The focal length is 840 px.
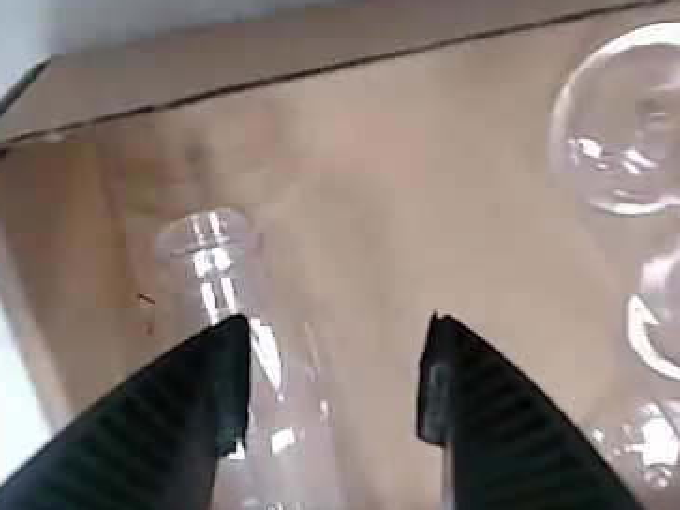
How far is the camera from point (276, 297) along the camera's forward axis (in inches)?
7.83

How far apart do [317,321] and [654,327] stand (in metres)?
0.080

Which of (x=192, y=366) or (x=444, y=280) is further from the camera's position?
(x=444, y=280)

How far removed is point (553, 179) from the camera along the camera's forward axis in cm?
18.9

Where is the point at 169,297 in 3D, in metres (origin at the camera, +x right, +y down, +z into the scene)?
(-0.040, 0.010, 0.195)

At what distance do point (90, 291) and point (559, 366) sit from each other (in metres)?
0.114

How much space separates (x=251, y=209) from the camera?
19.1 cm

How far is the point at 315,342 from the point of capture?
205 mm

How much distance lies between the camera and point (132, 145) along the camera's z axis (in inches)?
7.24

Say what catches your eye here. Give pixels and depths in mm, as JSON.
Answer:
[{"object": "cardboard box", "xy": [456, 10], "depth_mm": 155}]

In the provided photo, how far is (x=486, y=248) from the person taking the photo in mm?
196

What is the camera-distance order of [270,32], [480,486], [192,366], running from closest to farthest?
1. [480,486]
2. [192,366]
3. [270,32]

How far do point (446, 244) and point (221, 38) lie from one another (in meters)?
0.070

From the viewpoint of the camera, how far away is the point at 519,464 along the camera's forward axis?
10.2 cm

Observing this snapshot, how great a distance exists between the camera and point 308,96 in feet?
0.593

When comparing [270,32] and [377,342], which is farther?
[377,342]

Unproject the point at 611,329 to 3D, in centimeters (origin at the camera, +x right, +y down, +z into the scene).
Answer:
(6.5, 1.8, 20.5)

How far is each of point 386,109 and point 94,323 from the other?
2.96 inches
